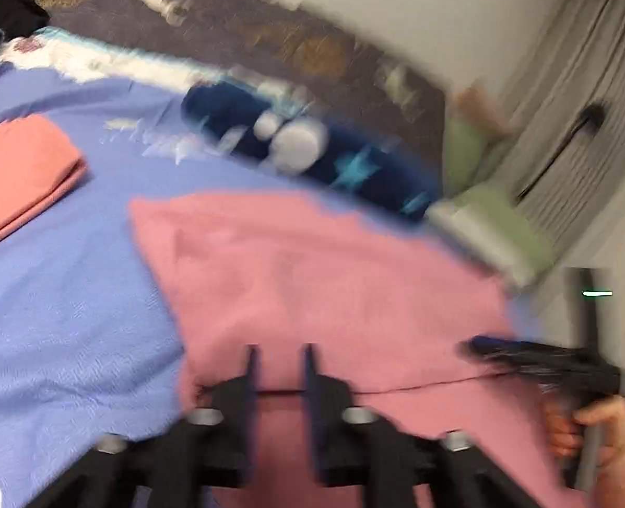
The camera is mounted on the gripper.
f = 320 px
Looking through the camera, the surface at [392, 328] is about 22.2 centimeters away.
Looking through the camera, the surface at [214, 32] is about 81.9 centimeters away.
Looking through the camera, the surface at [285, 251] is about 22.2 centimeters away.
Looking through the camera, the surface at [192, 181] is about 26.9 centimeters away.
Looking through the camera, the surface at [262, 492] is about 10.0 centimeters away.
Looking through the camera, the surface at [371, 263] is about 28.0 centimeters away.
